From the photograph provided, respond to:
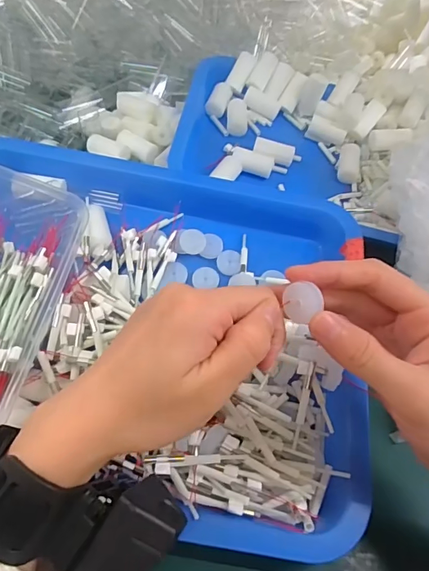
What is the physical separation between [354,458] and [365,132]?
34.1cm

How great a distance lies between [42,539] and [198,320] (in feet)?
0.38

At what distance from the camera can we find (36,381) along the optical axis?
273mm

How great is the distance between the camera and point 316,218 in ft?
1.23

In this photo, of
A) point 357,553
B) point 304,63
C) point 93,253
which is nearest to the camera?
point 357,553

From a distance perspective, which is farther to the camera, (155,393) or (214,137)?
(214,137)

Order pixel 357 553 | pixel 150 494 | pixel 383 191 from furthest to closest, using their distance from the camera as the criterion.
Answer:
pixel 383 191, pixel 357 553, pixel 150 494

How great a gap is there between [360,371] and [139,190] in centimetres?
25.6

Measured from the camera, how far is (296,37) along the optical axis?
0.55m

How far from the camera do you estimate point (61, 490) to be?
186mm

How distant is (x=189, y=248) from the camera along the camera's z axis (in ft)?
1.15

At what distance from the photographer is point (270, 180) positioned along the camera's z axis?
42.4 centimetres

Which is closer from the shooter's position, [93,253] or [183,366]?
[183,366]

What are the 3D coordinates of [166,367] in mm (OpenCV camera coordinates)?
(-20, 34, 179)

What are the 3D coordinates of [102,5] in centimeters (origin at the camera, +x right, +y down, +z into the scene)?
(-12.7, -31.9, 49.3)

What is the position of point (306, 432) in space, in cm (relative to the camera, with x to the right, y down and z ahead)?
(6.1, 9.7, 28.5)

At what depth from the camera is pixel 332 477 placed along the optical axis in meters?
0.26

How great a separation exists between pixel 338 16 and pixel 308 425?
50.6 cm

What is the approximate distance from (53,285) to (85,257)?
42 mm

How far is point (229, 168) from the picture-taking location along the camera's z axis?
0.40 meters

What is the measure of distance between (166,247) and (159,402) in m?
0.19

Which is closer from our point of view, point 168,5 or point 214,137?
point 214,137

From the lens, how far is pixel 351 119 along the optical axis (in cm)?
45.6
